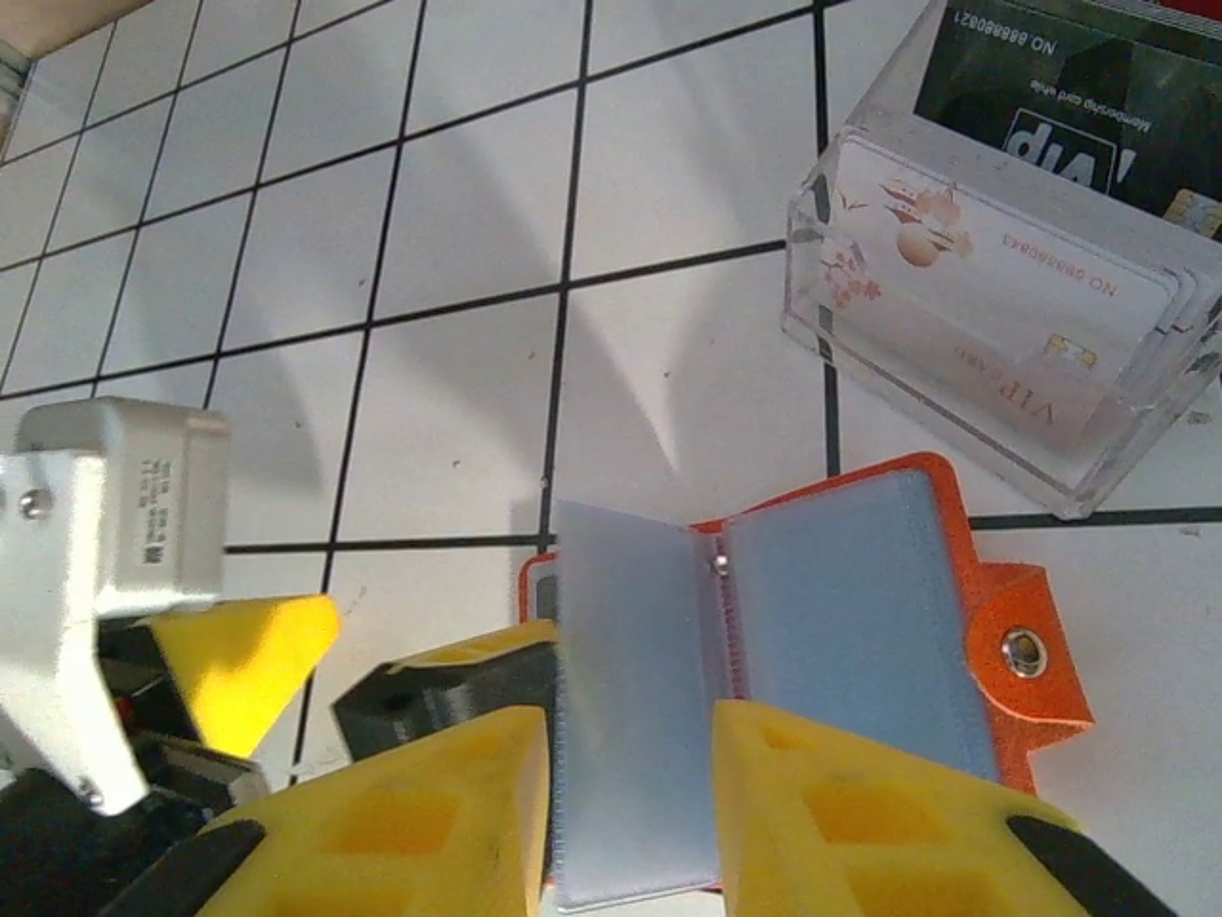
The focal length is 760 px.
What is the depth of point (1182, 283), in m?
0.150
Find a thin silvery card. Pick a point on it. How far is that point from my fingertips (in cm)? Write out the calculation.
Where the fingertips would meet: at (627, 745), depth ≈ 9.3 cm
Thin silvery card: at (1003, 306), depth ≈ 18.3 cm
Forward = object depth − fingertip depth = 18.3 − 9.3 = 9.0 cm
Right of the fingertips ≈ 9.4 cm
Down from the fingertips ≈ -7.3 cm
Distance = √(forward² + right² + down²) = √(9.0² + 9.4² + (-7.3)²) = 14.9 cm
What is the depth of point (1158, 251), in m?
0.153
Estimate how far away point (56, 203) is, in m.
0.506
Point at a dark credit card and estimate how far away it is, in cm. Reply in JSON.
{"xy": [1117, 115], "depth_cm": 17.1}
